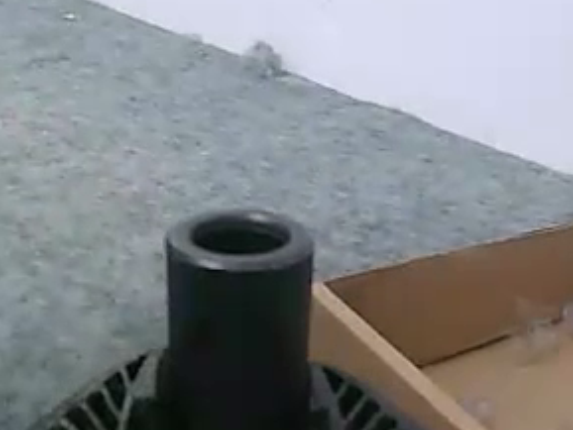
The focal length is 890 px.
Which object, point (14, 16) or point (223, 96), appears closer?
point (223, 96)

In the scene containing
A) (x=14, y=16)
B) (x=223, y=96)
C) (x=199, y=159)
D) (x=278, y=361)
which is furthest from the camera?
(x=14, y=16)

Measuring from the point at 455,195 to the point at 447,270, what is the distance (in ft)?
0.535

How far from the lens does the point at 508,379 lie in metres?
0.309

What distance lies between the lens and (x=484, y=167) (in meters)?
0.501

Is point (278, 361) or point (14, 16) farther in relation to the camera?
point (14, 16)

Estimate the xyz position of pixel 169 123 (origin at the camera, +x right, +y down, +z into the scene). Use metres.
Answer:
(-0.063, -0.049, 0.478)

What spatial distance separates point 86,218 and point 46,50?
0.799ft

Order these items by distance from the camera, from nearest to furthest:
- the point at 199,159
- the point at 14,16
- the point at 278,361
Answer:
the point at 278,361, the point at 199,159, the point at 14,16

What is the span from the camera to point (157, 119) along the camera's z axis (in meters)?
0.481

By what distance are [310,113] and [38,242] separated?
0.236m

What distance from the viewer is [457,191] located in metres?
0.463

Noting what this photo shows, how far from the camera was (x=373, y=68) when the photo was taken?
22.55 inches

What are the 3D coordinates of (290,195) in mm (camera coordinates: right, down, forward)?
(2, -9, 420)

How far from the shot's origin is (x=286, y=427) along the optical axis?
12.2cm

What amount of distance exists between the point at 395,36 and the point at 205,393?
465 mm

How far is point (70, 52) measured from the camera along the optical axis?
1.873ft

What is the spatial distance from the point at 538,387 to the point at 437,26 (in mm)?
286

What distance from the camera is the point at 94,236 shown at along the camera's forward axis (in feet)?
1.137

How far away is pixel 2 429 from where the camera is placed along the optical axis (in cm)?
23.7

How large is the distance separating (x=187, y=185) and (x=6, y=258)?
10.7 centimetres

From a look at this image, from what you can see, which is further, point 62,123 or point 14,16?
point 14,16

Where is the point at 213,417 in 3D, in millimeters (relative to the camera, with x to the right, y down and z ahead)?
(-10, 27, 118)
